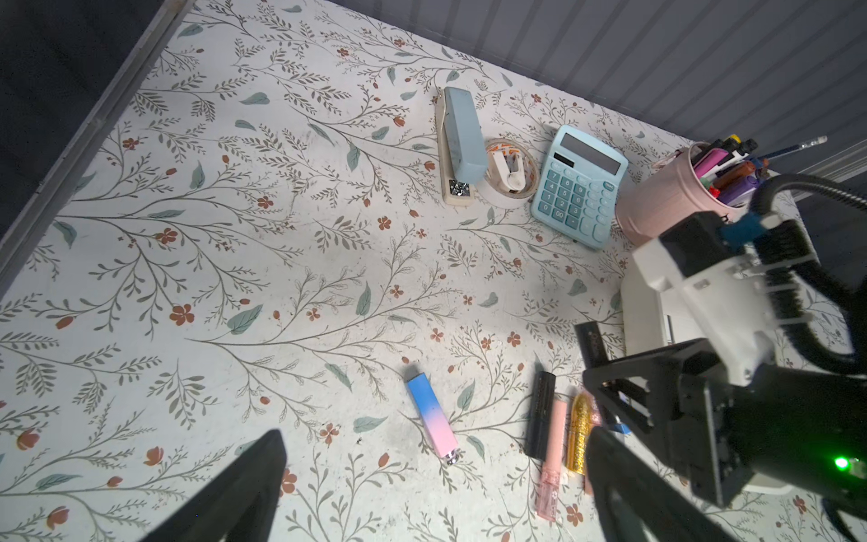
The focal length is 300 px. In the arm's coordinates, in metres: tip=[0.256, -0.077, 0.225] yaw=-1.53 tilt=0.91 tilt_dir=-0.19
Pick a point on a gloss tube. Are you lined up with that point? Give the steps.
Gloss tube: pixel (435, 420)
Spot straight below the gripper: (369, 422)
Offset right in the picture: about 0.057 m
Offset up in the picture: about 0.002 m
Picture right, in the arm's axes = (cos(yaw), sin(yaw)) = (cos(-1.53), sin(-1.53)) = (0.041, -0.999)
Picture up, in the arm's axes = (-sin(yaw), cos(yaw)) = (0.999, 0.041)
Move = offset right * picture right + offset up * picture up = 0.057 * (0.041, -0.999) + 0.002 * (0.999, 0.041) = (0.004, -0.057) m
Goal = tip + move = (0.256, -0.077) + (0.004, -0.057) = (0.260, -0.134) m
Length of the move = sqrt(0.004^2 + (-0.057)^2) = 0.057 m
Lined up (within 0.02 m)? 0.057 >= 0.02, so no
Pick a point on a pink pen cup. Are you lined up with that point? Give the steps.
Pink pen cup: pixel (669, 196)
Spot straight below the gripper: (369, 422)
Offset right in the picture: about 0.354 m
Offset up in the picture: about 0.245 m
Picture right, in the arm's axes = (cos(yaw), sin(yaw)) = (cos(-1.53), sin(-1.53)) = (0.041, -0.999)
Picture up, in the arm's axes = (-sin(yaw), cos(yaw)) = (0.999, 0.041)
Move = offset right * picture right + offset up * picture up = 0.354 * (0.041, -0.999) + 0.245 * (0.999, 0.041) = (0.259, -0.344) m
Goal = tip + move = (0.256, -0.077) + (0.259, -0.344) = (0.515, -0.421) m
Length of the move = sqrt(0.259^2 + (-0.344)^2) = 0.431 m
Lined up (within 0.02 m)? 0.431 >= 0.02, so no
